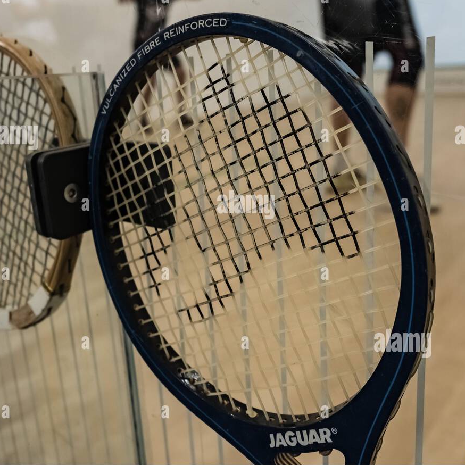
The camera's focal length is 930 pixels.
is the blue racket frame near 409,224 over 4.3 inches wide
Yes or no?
Yes

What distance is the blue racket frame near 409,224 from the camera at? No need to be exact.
That's 23 inches.

